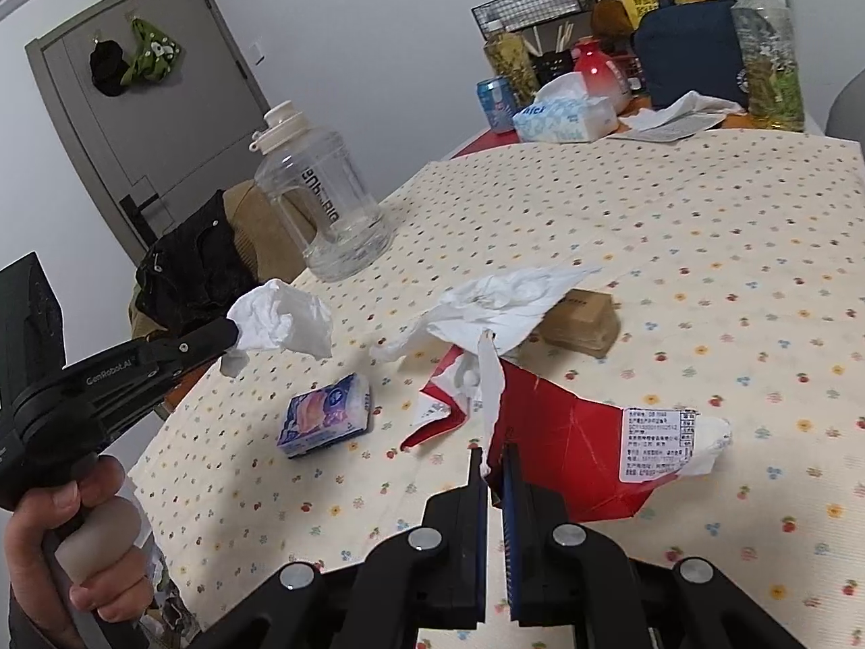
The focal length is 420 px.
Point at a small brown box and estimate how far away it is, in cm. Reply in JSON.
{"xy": [583, 320], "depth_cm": 23.4}
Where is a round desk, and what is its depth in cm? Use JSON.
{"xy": [725, 264], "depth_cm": 26.9}
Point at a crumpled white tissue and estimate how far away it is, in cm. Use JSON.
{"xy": [282, 322], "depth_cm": 21.9}
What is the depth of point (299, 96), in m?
1.327
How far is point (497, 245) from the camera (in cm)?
39.9
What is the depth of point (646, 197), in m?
0.375
